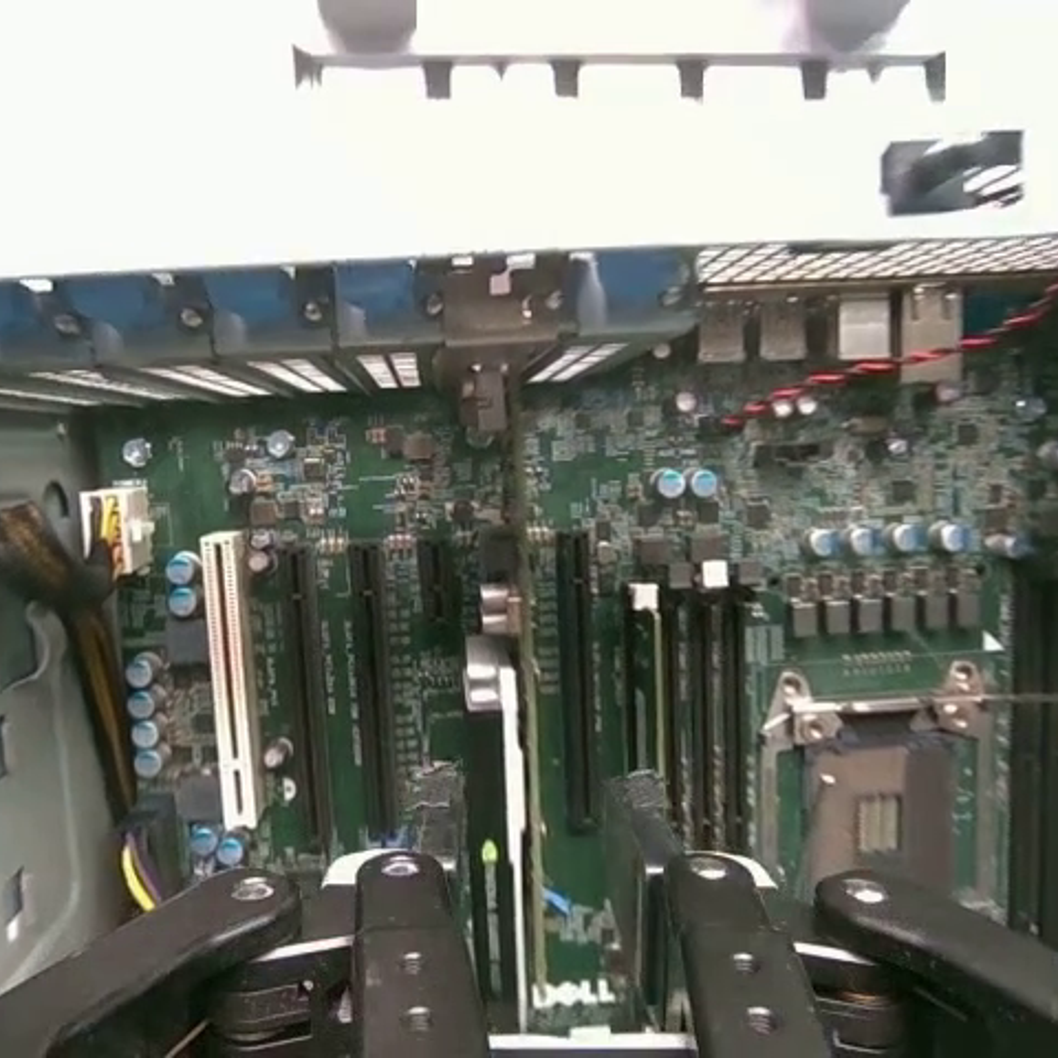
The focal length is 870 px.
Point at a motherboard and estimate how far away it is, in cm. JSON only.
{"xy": [739, 563], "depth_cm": 24.9}
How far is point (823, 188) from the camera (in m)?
0.109
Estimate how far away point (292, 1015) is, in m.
0.092
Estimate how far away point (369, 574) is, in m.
0.256
